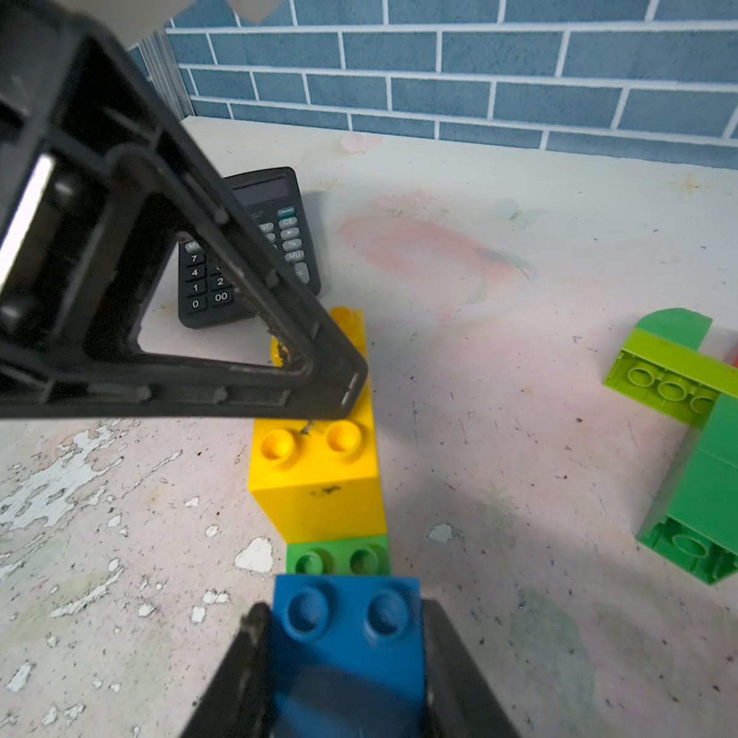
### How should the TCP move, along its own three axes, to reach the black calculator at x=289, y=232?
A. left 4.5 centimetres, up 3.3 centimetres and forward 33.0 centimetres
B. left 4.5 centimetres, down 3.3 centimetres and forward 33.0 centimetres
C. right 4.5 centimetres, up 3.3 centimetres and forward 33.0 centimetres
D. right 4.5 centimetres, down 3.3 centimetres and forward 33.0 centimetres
A. left 4.5 centimetres, up 3.3 centimetres and forward 33.0 centimetres

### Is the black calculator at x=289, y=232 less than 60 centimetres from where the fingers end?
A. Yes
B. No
A. Yes

